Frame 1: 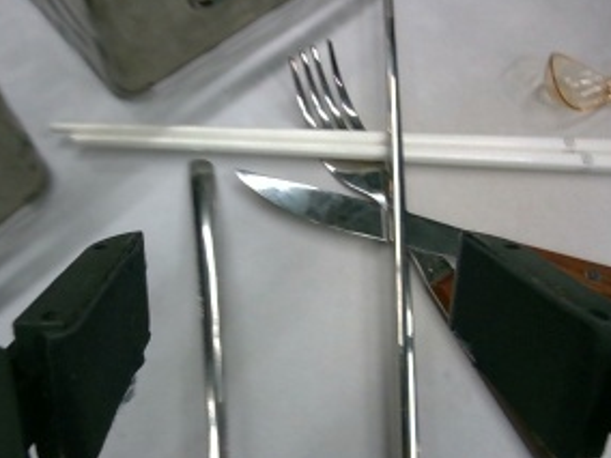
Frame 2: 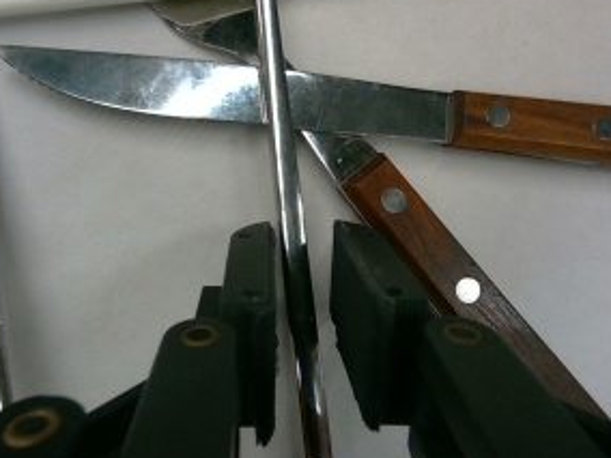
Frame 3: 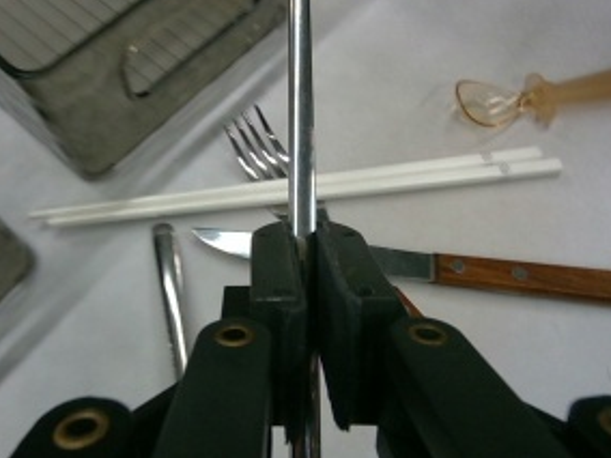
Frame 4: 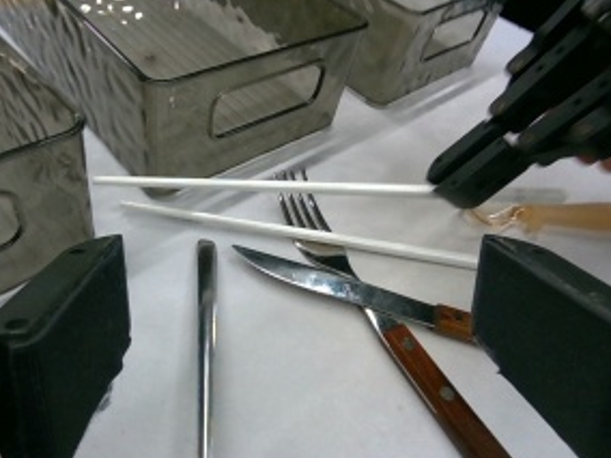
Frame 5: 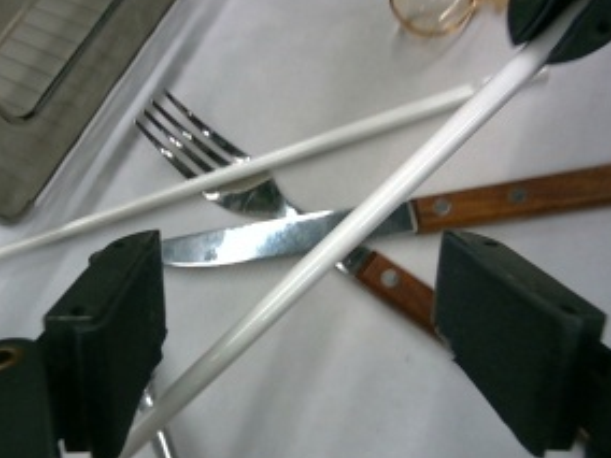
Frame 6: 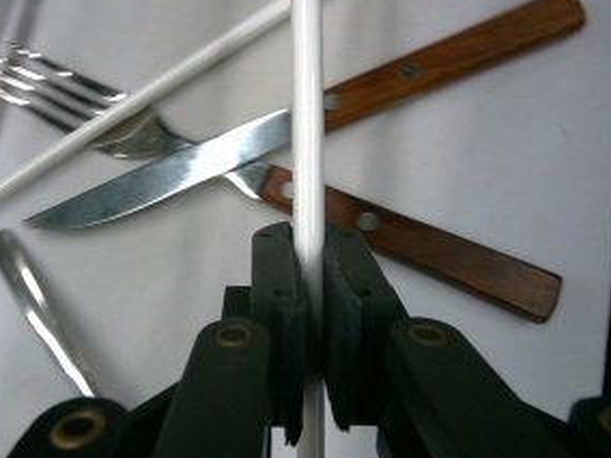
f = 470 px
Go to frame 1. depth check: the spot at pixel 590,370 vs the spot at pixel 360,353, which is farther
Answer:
The spot at pixel 360,353
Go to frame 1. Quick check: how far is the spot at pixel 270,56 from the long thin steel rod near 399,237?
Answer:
0.097 m
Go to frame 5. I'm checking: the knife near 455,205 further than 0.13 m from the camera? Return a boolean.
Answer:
True
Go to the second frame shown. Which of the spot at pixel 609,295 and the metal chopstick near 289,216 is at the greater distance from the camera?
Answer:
The spot at pixel 609,295
